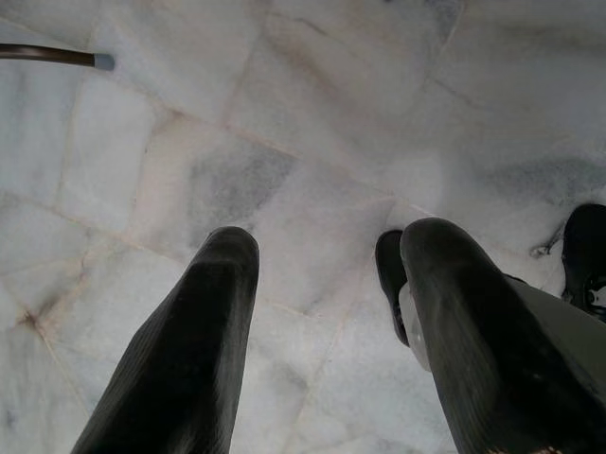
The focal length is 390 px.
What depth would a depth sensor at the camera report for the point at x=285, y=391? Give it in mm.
678
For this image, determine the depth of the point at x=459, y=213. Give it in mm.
617
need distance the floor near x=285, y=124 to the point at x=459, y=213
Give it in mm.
318
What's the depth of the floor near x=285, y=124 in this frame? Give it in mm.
646
